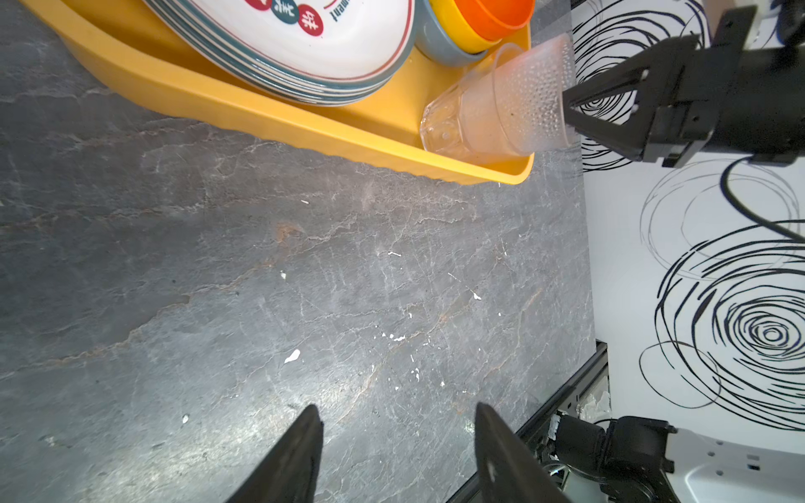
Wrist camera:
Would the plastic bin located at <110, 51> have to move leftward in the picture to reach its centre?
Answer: no
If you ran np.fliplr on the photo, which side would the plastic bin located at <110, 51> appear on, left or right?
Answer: right
